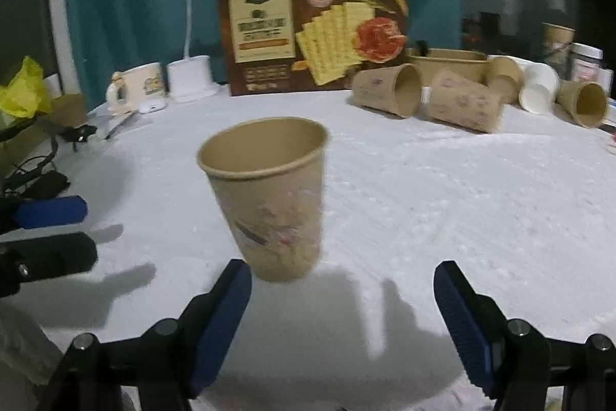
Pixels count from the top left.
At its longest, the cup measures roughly 10.0 cm.
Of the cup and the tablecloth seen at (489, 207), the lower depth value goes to the cup.
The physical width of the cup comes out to 6.0 cm.
